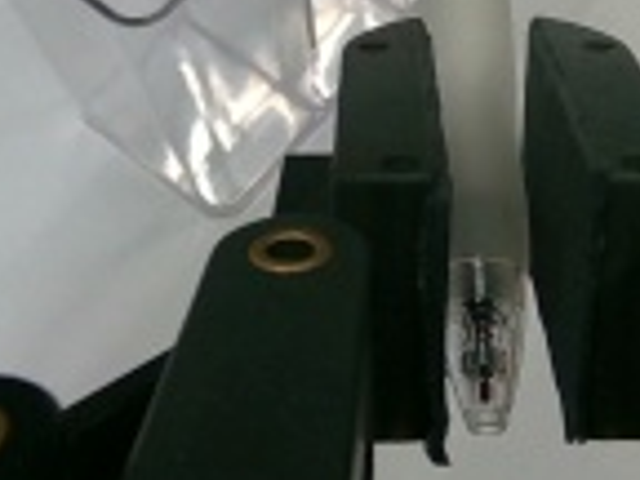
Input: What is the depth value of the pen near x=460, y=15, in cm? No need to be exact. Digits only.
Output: 10
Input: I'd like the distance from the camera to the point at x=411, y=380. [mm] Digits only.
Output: 86
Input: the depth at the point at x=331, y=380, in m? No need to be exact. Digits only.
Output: 0.06
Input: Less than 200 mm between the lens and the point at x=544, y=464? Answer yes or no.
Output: No.
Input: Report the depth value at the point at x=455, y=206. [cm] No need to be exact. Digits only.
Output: 10
